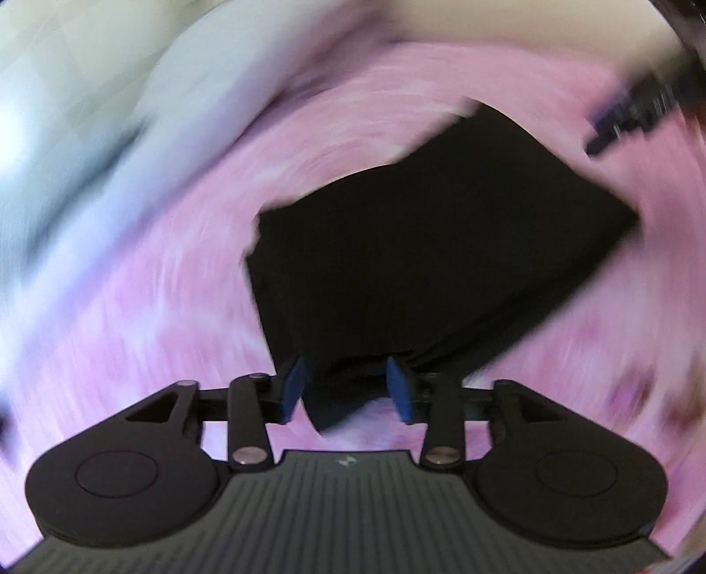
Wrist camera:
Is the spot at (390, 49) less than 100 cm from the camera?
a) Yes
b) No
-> a)
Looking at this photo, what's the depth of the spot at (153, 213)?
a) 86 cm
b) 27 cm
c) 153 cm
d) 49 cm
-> d)
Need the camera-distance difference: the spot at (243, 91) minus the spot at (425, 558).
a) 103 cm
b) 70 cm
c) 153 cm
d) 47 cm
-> d)
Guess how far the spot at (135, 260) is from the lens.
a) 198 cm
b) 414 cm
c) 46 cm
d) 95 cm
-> c)
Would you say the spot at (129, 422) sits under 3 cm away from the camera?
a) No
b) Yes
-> a)
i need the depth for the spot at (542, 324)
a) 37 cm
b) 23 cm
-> b)
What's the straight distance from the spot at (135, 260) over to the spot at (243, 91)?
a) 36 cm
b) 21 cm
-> a)
